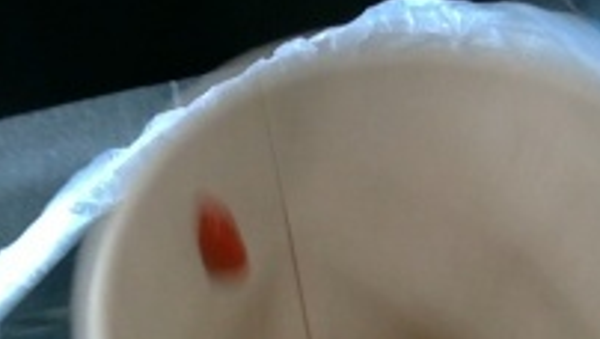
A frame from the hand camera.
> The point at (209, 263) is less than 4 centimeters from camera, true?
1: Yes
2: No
2: No
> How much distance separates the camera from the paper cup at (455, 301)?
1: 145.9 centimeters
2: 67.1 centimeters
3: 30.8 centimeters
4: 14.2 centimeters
4: 14.2 centimeters
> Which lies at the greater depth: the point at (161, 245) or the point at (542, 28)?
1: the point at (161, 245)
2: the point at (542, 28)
2: the point at (542, 28)
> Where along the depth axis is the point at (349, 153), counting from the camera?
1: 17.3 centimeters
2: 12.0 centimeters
2: 12.0 centimeters
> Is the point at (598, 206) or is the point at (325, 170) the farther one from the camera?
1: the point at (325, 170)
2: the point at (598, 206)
1: the point at (325, 170)
